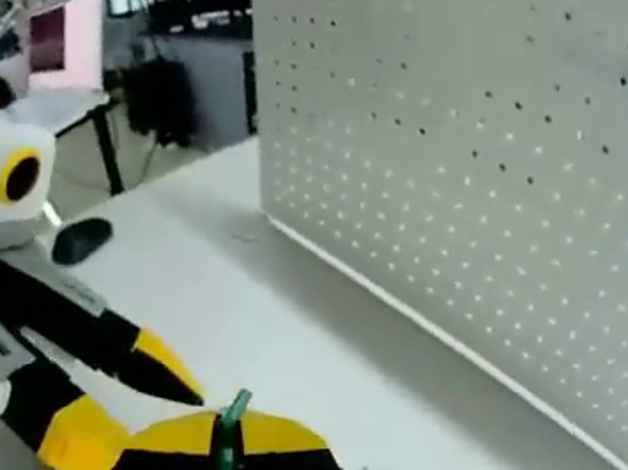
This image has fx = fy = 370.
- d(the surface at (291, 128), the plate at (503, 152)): 9.6 inches
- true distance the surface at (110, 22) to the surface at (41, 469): 223.6 inches
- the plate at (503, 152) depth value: 10.6 inches
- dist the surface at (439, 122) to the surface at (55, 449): 13.0 inches
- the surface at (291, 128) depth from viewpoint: 16.7 inches
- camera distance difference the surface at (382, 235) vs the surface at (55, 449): 12.4 inches
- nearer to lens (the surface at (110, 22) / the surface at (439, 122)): the surface at (439, 122)
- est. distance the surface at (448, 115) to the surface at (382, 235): 6.1 inches
